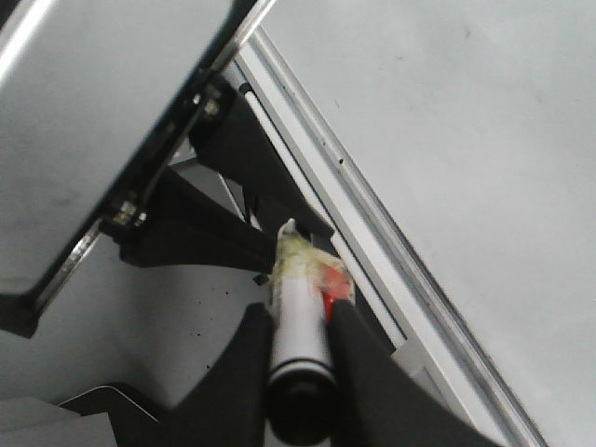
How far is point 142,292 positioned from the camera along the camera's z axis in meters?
1.157

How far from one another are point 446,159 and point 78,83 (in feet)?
0.603

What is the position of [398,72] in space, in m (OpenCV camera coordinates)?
(0.047, -0.070, 0.225)

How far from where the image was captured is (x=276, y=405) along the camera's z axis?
79mm

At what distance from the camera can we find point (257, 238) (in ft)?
0.574

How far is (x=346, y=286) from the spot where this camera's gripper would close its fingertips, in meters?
0.019

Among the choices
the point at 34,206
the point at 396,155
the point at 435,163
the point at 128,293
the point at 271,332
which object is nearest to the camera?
the point at 34,206

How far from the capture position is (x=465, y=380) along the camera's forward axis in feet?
0.938

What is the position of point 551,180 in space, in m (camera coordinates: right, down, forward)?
(0.091, -0.012, 0.167)

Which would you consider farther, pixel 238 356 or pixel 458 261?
pixel 458 261

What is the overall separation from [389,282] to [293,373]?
247 millimetres

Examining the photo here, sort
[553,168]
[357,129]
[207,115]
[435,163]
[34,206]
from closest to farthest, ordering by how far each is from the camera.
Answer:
[34,206] → [207,115] → [553,168] → [435,163] → [357,129]

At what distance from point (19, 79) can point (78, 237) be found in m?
0.035

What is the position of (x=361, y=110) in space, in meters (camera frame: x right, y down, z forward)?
(0.036, -0.061, 0.270)

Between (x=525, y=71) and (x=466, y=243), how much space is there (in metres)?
0.091

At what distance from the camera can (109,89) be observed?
63 mm

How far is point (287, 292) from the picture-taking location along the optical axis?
11.3 cm

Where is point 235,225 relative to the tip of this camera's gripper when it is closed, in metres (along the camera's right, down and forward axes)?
(-0.025, -0.027, 0.050)

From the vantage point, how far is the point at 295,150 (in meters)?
0.386

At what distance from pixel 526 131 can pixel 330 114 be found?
0.522ft

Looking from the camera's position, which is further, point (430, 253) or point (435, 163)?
point (430, 253)

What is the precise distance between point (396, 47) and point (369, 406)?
18.9 cm

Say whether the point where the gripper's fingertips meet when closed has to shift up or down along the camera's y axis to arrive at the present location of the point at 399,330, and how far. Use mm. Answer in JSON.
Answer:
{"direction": "down", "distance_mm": 55}

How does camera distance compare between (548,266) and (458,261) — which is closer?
(548,266)

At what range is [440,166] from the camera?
22.2cm

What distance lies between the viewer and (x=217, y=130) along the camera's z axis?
5.70 inches

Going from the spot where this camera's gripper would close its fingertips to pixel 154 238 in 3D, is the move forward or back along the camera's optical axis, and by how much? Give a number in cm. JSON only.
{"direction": "forward", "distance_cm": 3.1}
